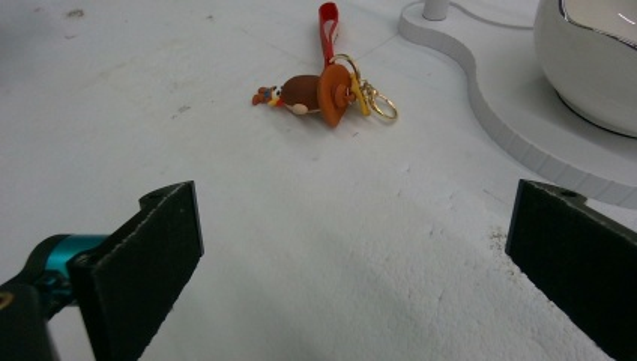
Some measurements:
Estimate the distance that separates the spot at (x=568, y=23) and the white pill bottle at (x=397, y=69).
Not in view.
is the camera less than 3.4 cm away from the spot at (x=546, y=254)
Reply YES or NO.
NO.
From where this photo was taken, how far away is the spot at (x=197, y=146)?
21.1 cm.
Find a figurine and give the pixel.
(x=313, y=94)
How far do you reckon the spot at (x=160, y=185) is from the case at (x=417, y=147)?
Not in the image.
